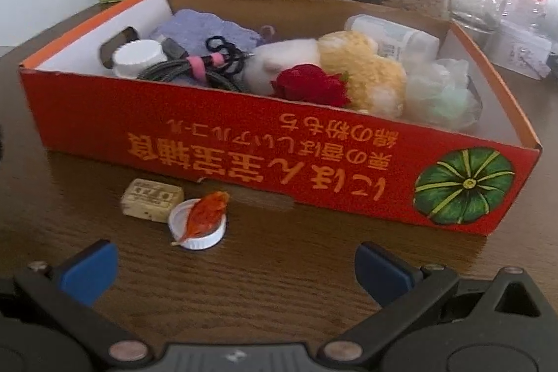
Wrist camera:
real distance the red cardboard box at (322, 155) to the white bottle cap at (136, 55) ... 15.7 centimeters
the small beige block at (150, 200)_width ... 2.3 centimeters
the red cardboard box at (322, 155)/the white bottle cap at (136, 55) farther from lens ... the white bottle cap
